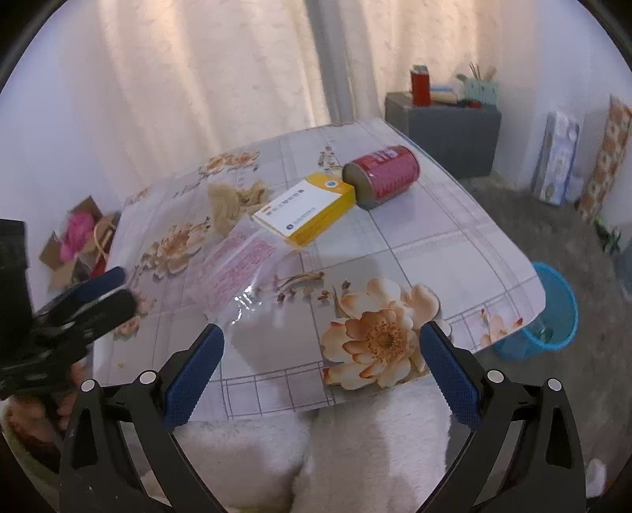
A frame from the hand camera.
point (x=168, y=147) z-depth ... 918 millimeters.
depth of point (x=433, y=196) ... 307 millimeters.
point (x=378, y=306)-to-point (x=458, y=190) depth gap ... 87 millimeters.
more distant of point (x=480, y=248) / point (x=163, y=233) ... Point (x=163, y=233).
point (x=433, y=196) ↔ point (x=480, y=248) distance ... 108 millimeters.
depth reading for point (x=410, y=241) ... 263 millimeters.
